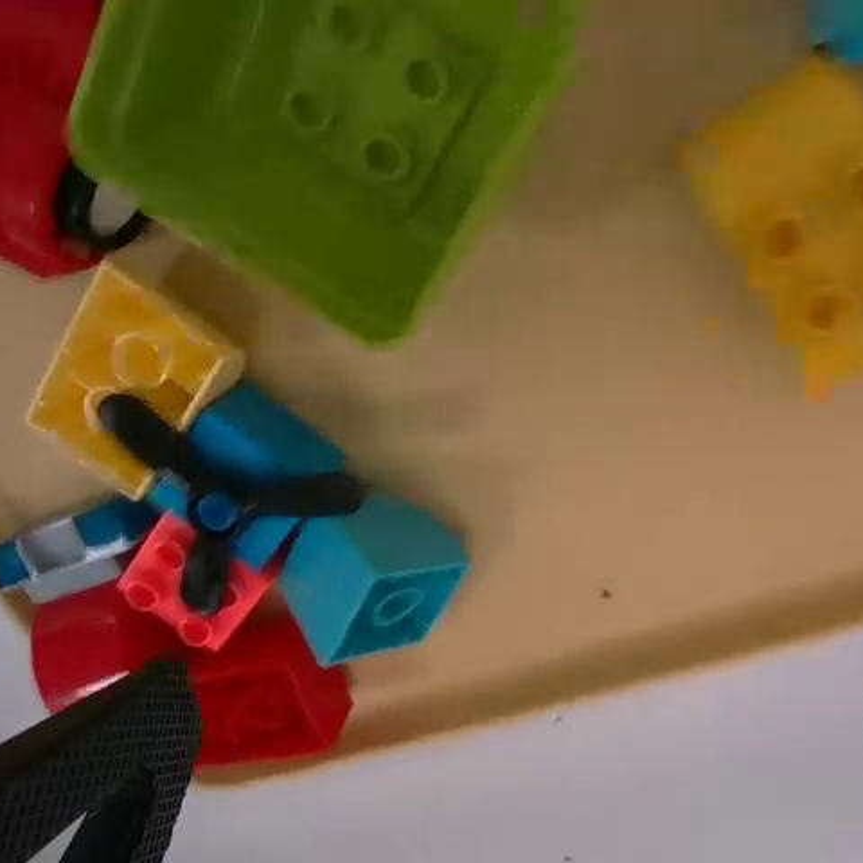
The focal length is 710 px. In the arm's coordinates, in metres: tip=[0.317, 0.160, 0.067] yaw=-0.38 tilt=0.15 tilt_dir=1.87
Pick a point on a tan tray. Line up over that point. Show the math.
Tan tray: at (667, 513)
Going straight down, the gripper lands at: (569, 454)
Error right in the image ≈ 0.026 m
Error up in the image ≈ -0.016 m
Image right, in the arm's axes = (cos(yaw), sin(yaw)) = (cos(-0.38), sin(-0.38)) = (0.929, -0.371)
Image up, in the arm's axes = (-sin(yaw), cos(yaw)) = (0.371, 0.929)
Move = error right × image right + error up × image up = 0.026 × (0.929, -0.371) + (-0.016) × (0.371, 0.929) = (0.018, -0.025) m
Target = tip + move = (0.317, 0.160) + (0.018, -0.025) = (0.335, 0.135) m
Distance to move = √(0.018² + (-0.025)²) = 0.031 m
Lined up before moving (within 0.02 m)? 0.031 ≥ 0.02, so no
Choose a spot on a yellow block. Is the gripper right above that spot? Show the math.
Yellow block: at (128, 342)
Going straight down, the gripper lands at: (569, 454)
Error right in the image ≈ -0.100 m
Error up in the image ≈ 0.033 m
Image right, in the arm's axes = (cos(yaw), sin(yaw)) = (cos(-0.38), sin(-0.38)) = (0.929, -0.371)
Image up, in the arm's axes = (-sin(yaw), cos(yaw)) = (0.371, 0.929)
Move = error right × image right + error up × image up = -0.100 × (0.929, -0.371) + 0.033 × (0.371, 0.929) = (-0.081, 0.068) m
Target = tip + move = (0.317, 0.160) + (-0.081, 0.068) = (0.236, 0.228) m
Distance to move = √((-0.081)² + 0.068²) = 0.106 m
Lined up (within 0.02 m)? 0.106 ≥ 0.02, so no
